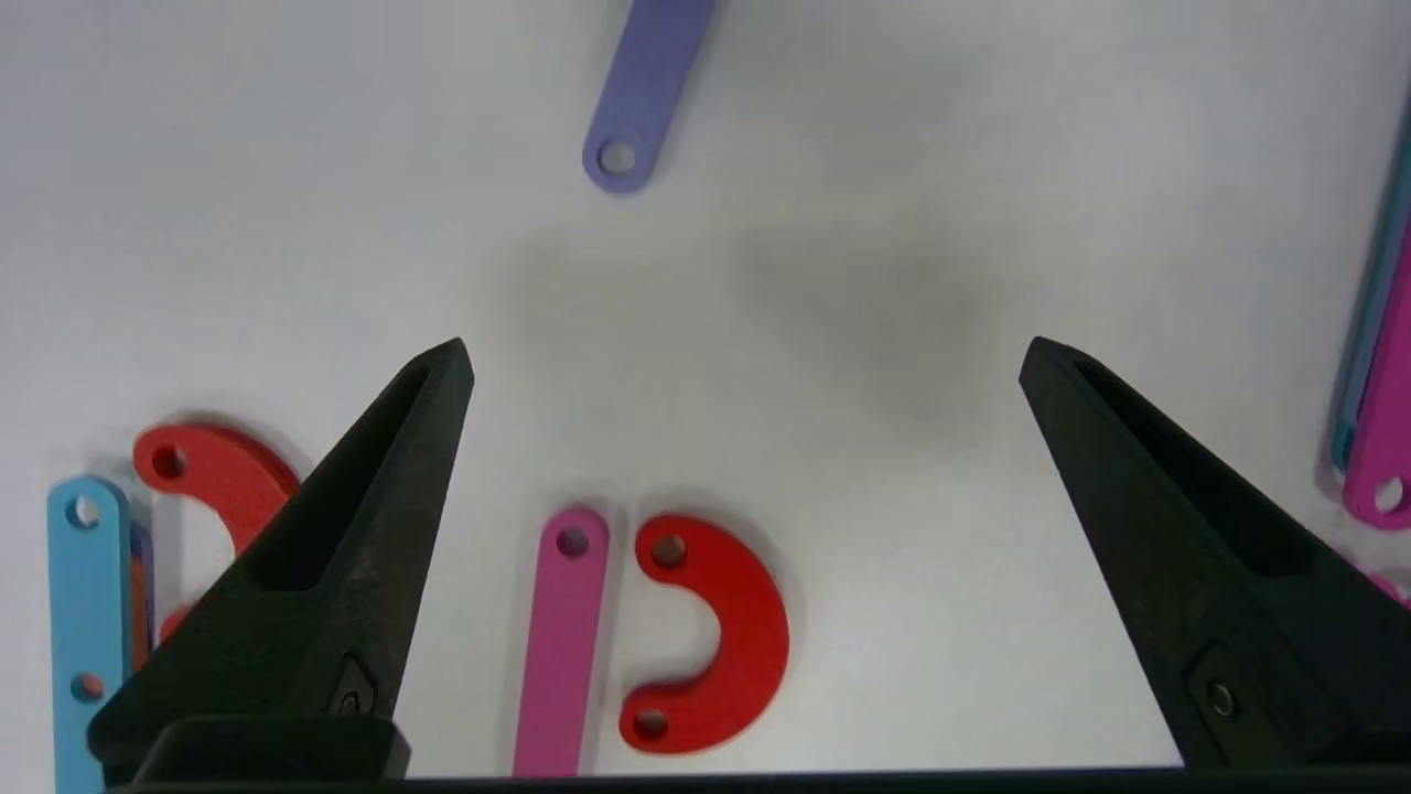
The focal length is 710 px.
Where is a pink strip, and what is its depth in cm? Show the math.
Pixel: (570, 571)
Opposite edges: (528, 640), (594, 648)
Apparent size = sqrt((594 - 528)^2 + (648 - 640)^2) = 66 px
Real size ≈ 1.9 cm
Depth = focal length * real size / apparent size = 710 * 1.9 / 66 = 20.4 cm
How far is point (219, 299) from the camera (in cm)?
19.7
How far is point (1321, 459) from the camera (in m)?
0.188
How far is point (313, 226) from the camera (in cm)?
19.4
